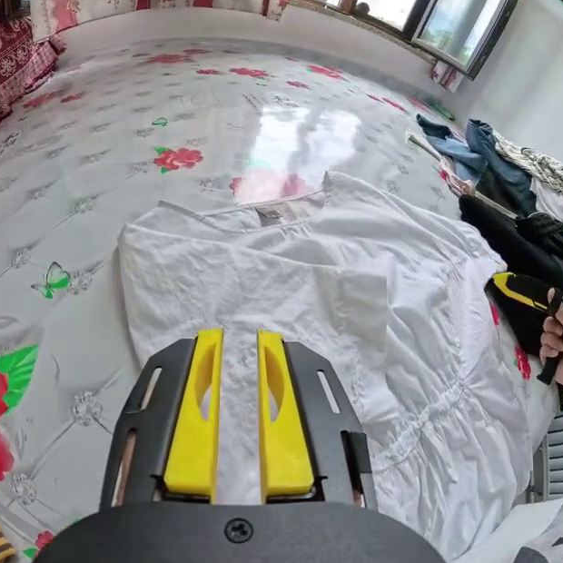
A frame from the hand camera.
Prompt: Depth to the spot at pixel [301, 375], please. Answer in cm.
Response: Its depth is about 9.1 centimetres.

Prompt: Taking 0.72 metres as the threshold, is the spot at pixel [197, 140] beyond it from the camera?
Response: no

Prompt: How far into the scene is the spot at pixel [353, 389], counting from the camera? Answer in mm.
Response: The camera is 255 millimetres from the spot at pixel [353, 389].

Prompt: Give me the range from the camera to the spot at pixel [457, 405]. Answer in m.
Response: The camera is 0.278 metres from the spot at pixel [457, 405].

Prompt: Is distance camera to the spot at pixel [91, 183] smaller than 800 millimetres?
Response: yes

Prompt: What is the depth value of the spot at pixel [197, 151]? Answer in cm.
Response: 42.1 centimetres.

